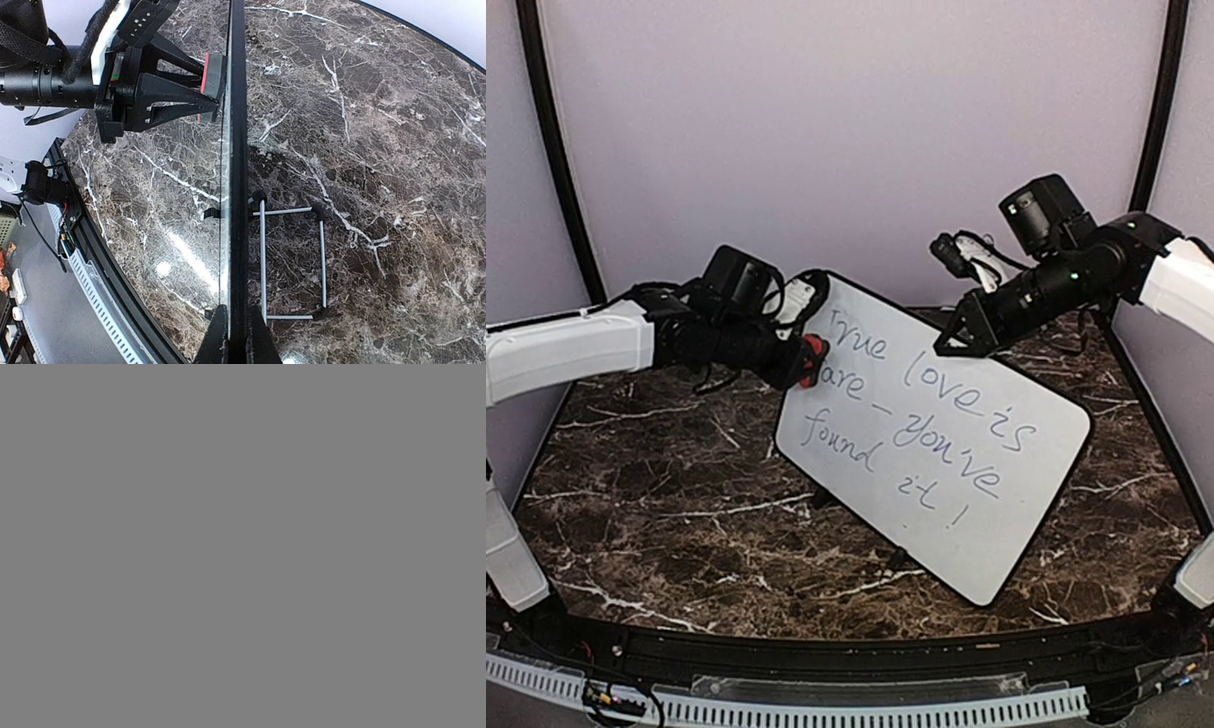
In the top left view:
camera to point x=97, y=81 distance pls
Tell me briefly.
Close to 16.3 cm.
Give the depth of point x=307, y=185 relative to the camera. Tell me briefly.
It's roughly 35.8 cm from the lens.
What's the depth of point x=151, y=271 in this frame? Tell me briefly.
Depth: 41.2 cm.
